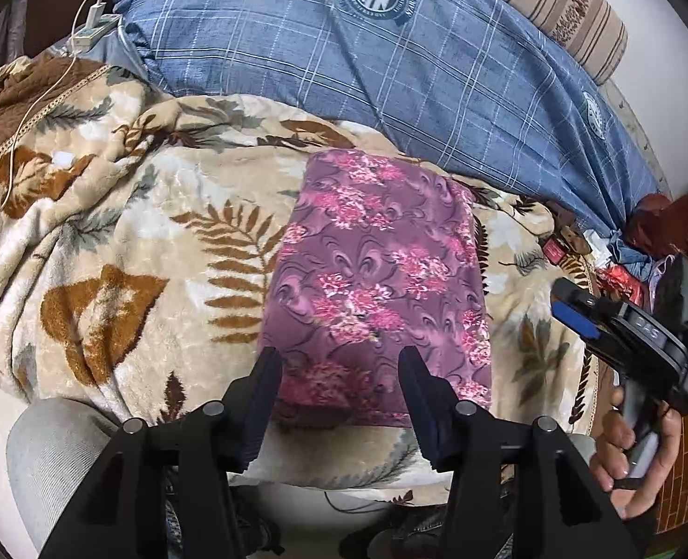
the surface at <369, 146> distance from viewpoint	0.440 meters
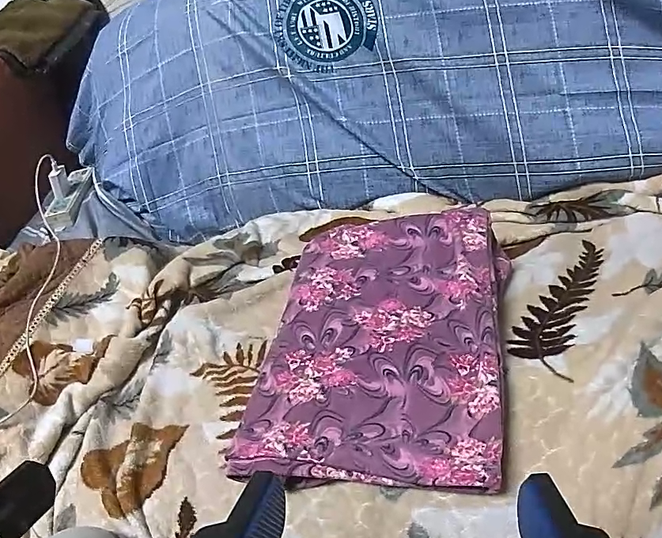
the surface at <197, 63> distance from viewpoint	0.696 meters
